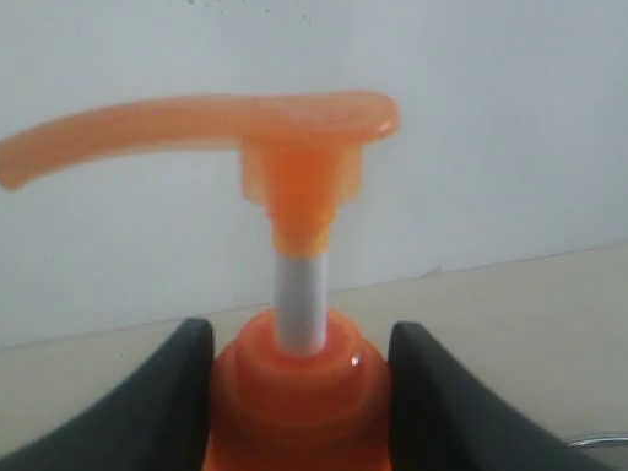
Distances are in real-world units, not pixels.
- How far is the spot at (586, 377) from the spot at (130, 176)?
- Roughly 40.4 cm
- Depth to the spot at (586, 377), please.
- Roughly 48.6 cm
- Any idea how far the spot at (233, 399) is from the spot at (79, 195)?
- Roughly 44.2 cm
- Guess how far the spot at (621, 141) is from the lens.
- Roughly 62.7 cm
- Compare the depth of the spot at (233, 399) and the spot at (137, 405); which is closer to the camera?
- The spot at (137, 405)
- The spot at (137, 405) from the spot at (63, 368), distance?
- Roughly 48.8 cm
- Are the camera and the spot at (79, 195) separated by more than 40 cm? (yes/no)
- Yes
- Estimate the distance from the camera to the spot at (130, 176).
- Roughly 50.7 cm
